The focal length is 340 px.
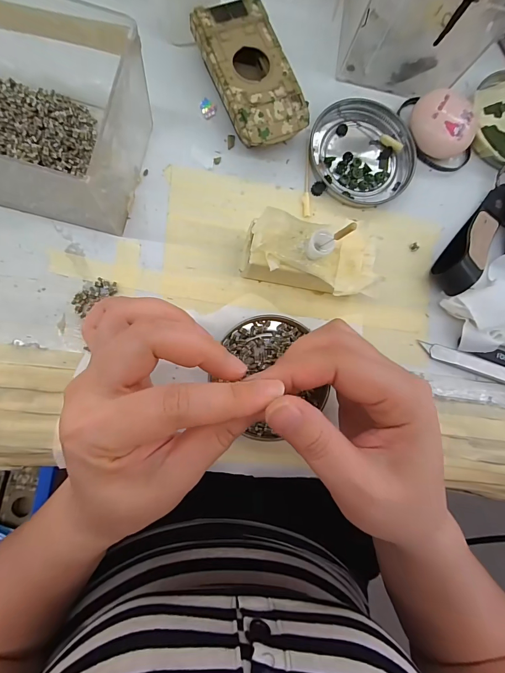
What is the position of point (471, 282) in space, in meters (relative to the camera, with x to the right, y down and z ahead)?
(0.150, -0.037, 0.233)

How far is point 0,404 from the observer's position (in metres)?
0.20

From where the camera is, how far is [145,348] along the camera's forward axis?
0.457 ft

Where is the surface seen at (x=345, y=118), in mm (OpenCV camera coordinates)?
(70, -166, 259)

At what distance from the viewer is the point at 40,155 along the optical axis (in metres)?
0.21

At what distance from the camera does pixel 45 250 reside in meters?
0.22

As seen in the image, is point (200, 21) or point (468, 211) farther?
point (468, 211)

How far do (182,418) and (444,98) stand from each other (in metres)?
0.28

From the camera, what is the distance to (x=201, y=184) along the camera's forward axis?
23.7 centimetres

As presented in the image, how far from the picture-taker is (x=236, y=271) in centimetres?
23.5

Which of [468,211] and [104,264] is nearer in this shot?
[104,264]

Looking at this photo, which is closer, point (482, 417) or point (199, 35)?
point (199, 35)

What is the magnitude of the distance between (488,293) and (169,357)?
22.5cm

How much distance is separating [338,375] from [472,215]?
20.2 centimetres

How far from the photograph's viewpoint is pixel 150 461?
15.0 cm

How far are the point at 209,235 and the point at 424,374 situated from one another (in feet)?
0.60

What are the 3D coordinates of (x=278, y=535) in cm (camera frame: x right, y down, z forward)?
(2.4, 18.0, 30.8)

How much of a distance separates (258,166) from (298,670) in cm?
30.5

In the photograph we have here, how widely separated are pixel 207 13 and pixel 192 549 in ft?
1.29

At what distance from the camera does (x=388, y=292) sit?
0.25 m

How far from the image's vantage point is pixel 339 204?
0.818ft
